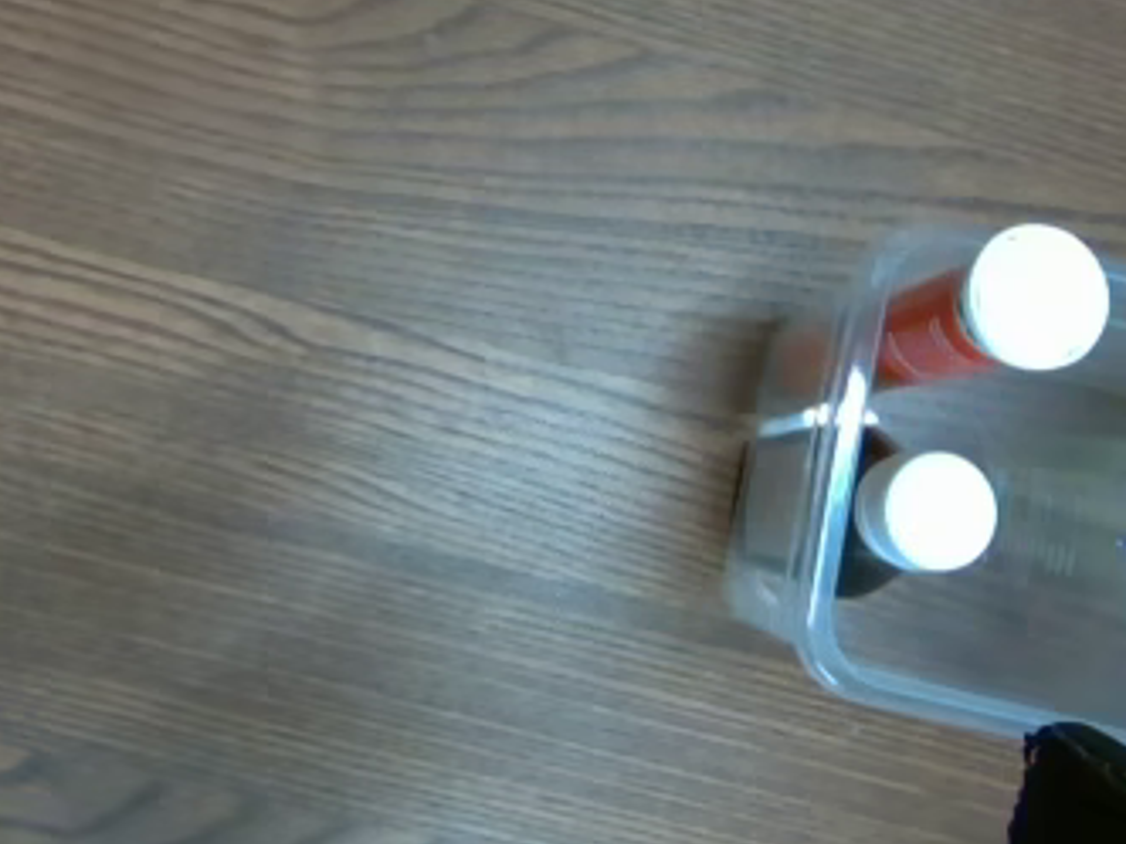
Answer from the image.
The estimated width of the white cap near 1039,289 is 34 mm.
